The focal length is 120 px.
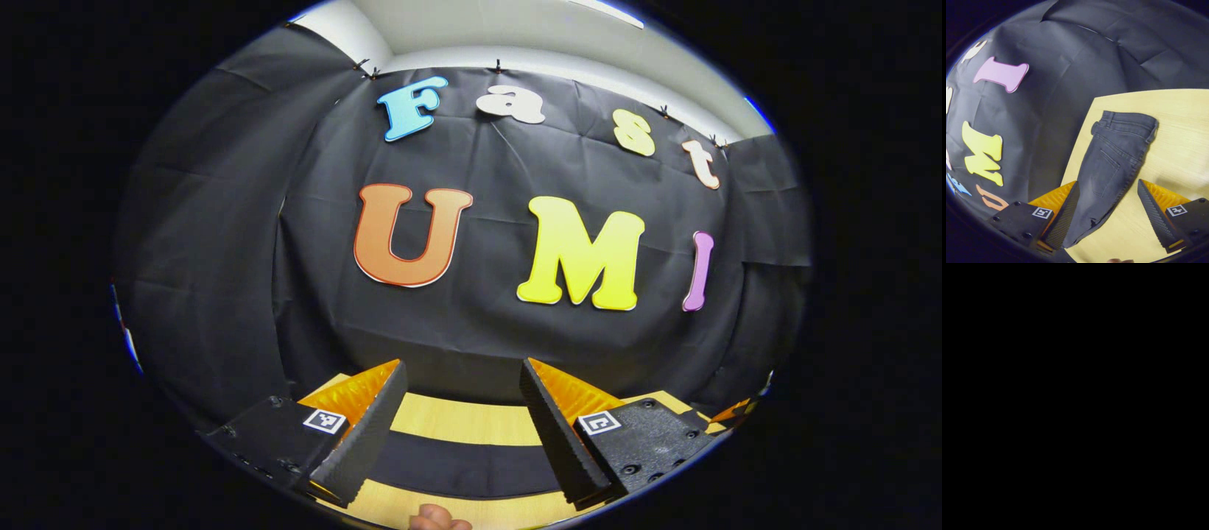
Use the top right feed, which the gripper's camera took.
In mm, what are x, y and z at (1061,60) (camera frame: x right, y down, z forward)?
(-104, -388, 476)

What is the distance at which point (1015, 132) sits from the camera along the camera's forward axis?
487mm

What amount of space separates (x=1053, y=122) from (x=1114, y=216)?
1.556ft

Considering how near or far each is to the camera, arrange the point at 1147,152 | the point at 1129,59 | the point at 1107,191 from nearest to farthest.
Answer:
the point at 1147,152
the point at 1107,191
the point at 1129,59

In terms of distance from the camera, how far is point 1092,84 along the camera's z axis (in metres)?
0.536

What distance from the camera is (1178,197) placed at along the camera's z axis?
0.060 metres

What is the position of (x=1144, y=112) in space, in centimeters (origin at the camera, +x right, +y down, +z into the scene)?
(14.4, -4.8, 22.1)

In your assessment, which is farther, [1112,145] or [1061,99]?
[1061,99]

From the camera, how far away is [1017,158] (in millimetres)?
518

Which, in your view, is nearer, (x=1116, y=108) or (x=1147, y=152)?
(x=1147, y=152)

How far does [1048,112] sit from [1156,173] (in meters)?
0.483

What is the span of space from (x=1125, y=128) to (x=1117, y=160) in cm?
7.6

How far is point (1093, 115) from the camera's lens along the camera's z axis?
484 mm

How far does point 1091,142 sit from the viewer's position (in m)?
0.330

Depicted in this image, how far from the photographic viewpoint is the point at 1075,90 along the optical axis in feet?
1.731

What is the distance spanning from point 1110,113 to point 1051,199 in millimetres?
245

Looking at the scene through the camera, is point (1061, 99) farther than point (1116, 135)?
Yes

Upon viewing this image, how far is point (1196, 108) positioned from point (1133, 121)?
125 millimetres

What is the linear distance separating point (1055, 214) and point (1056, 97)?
1.669 feet

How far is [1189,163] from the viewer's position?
0.330 feet

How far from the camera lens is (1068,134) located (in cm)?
57.6

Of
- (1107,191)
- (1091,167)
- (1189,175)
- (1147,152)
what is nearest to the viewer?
(1189,175)

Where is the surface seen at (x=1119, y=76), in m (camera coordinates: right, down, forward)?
(0.201, -0.327, 0.519)
